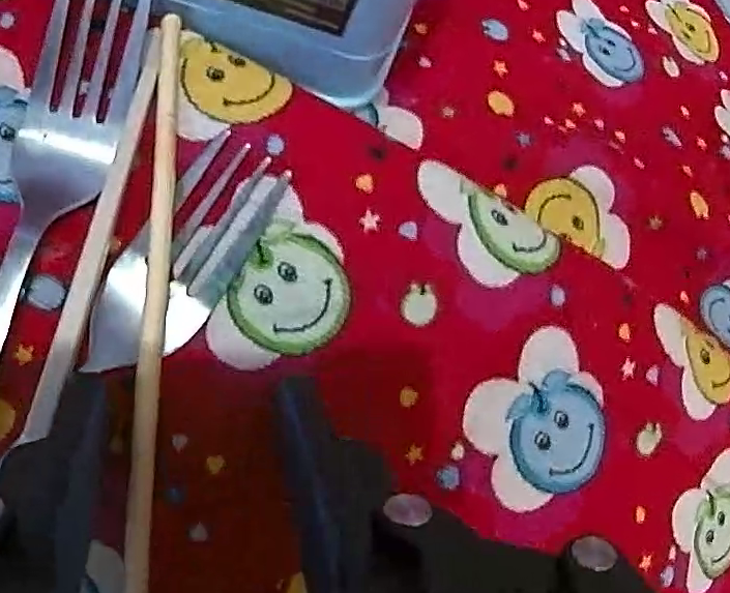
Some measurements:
Need the farther of the spot at pixel (615, 279) and the spot at pixel (544, 15) from the camera. the spot at pixel (544, 15)
Need the farther of the spot at pixel (96, 452) and the spot at pixel (531, 382) from the camera. the spot at pixel (531, 382)
Please estimate how far the spot at pixel (280, 78) lies from the spot at pixel (175, 194). No need to be exact. 4 centimetres
How far is the spot at pixel (544, 15) from the spot at pixel (615, 279)? No need to be exact. 10 centimetres
What's the range from the camera to the spot at pixel (272, 175)? No need to be exact. 14 centimetres
